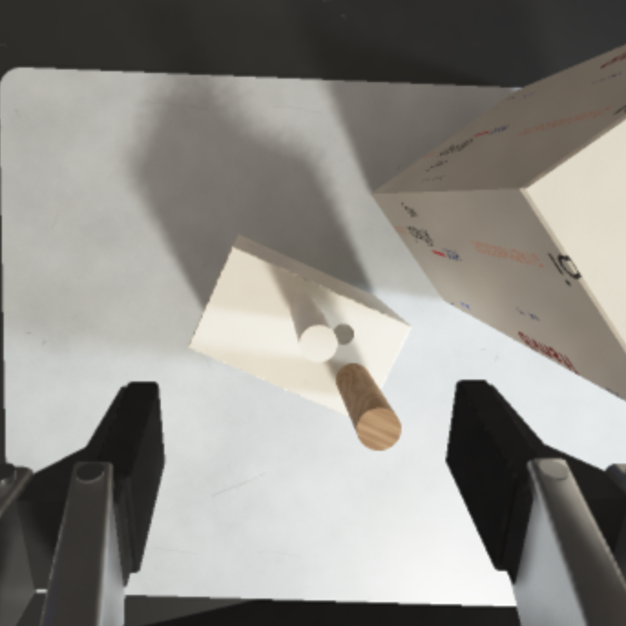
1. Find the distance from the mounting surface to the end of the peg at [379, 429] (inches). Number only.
2.1
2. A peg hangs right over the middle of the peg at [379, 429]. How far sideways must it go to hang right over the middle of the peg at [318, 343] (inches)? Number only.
1.6
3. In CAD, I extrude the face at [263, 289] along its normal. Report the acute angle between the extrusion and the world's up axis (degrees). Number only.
0
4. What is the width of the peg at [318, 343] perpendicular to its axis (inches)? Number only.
0.5
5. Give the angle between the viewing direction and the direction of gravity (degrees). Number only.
13
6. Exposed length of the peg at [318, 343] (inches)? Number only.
2.4
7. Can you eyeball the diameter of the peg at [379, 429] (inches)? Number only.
0.6
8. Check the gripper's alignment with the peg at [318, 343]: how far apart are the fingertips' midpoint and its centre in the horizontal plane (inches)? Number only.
0.4
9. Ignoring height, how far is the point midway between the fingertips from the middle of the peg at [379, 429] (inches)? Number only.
1.6
